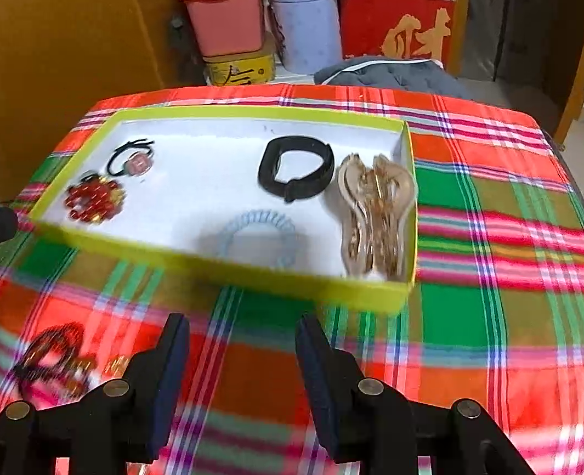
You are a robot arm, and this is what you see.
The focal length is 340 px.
Prompt: Is pixel 473,312 at less than 0.33 m from the camera?
Response: Yes

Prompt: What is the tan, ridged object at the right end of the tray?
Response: It looks like a claw-style hair clip.

Prompt: farther from camera: pixel 291,111 than pixel 444,310?
Response: Yes

Prompt: Tell me which of the lime-rimmed tray @ 221,269 and pixel 243,408 sits nearer to the lens.
Response: pixel 243,408

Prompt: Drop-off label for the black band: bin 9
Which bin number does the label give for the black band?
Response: The label gives bin 9 for the black band.

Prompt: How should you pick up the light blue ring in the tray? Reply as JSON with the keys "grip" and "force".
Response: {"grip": "close the fingers across one side of the ring", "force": "gentle"}

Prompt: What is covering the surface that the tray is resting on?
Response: The tray is resting on a colourful plaid cloth.

Prompt: Estimate how far from the lens the plaid cloth @ 489,310 is. Use meters. Just the number.
Response: 0.183

